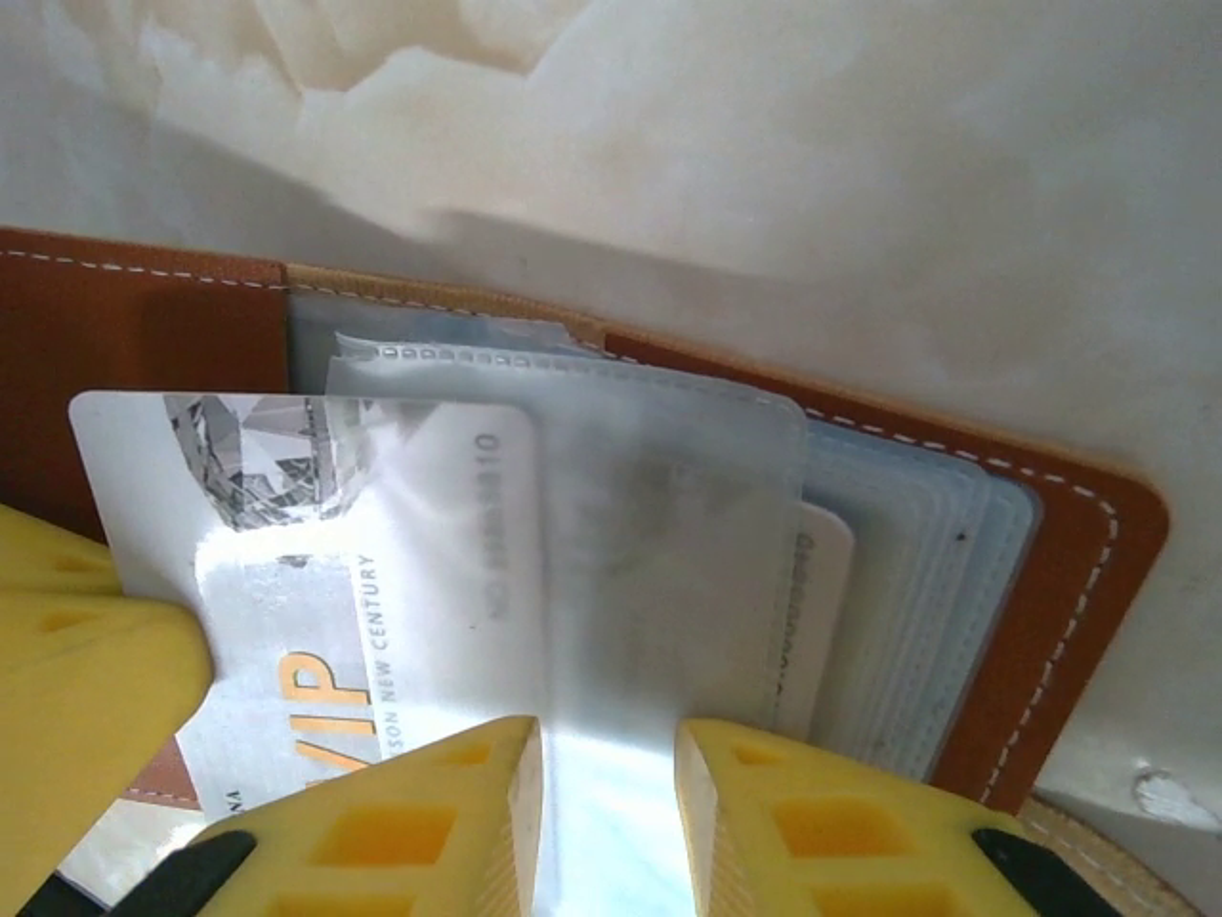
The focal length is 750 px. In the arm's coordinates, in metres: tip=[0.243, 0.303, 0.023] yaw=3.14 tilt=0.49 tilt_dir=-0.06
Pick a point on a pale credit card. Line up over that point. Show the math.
Pale credit card: at (350, 543)
Going straight down, the gripper lands at: (625, 737)
Offset right in the image: about -0.032 m
Offset up in the image: about 0.026 m
Image right, in the arm's axes = (cos(yaw), sin(yaw)) = (cos(3.14), sin(3.14)) = (-1.000, 0.002)
Image up, in the arm's axes = (-sin(yaw), cos(yaw)) = (-0.002, -1.000)
Move = offset right * image right + offset up * image up = -0.032 * (-1.000, 0.002) + 0.026 * (-0.002, -1.000) = (0.032, -0.026) m
Goal = tip + move = (0.243, 0.303) + (0.032, -0.026) = (0.275, 0.277) m
Distance to move = sqrt(0.032^2 + (-0.026)^2) = 0.041 m
Lined up already (within 0.02 m)? 0.041 >= 0.02, so no
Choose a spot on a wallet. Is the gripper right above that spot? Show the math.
Wallet: at (96, 314)
Going straight down, the gripper lands at: (625, 737)
Offset right in the image: about -0.074 m
Offset up in the image: about 0.049 m
Image right, in the arm's axes = (cos(yaw), sin(yaw)) = (cos(3.14), sin(3.14)) = (-1.000, 0.002)
Image up, in the arm's axes = (-sin(yaw), cos(yaw)) = (-0.002, -1.000)
Move = offset right * image right + offset up * image up = -0.074 * (-1.000, 0.002) + 0.049 * (-0.002, -1.000) = (0.074, -0.049) m
Goal = tip + move = (0.243, 0.303) + (0.074, -0.049) = (0.317, 0.254) m
Distance to move = sqrt(0.074^2 + (-0.049)^2) = 0.089 m
Lined up (within 0.02 m)? 0.089 >= 0.02, so no
